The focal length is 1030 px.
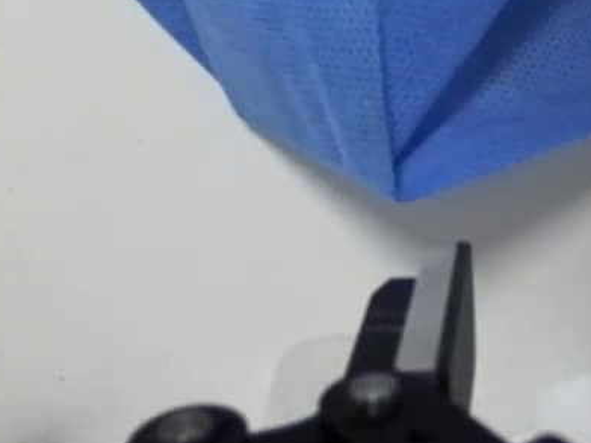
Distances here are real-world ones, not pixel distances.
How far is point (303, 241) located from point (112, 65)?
4.98 inches

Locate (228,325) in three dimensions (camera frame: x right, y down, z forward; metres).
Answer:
(-0.032, 0.055, 0.577)

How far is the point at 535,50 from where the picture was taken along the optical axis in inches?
16.73

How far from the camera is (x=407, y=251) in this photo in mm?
541

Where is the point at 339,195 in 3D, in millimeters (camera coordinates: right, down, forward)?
(23, -13, 524)

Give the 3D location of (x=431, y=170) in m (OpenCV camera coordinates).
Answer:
(0.055, -0.021, 0.418)

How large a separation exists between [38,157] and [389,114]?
0.20m

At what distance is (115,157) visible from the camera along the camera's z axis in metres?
0.52

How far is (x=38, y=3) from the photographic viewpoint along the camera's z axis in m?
0.48

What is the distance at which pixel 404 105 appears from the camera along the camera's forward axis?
393mm

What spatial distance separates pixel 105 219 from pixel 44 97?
2.76 inches

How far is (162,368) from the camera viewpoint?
598 millimetres

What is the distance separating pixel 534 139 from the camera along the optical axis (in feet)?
1.43

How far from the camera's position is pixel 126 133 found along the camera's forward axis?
511 mm

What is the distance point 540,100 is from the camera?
1.424 ft
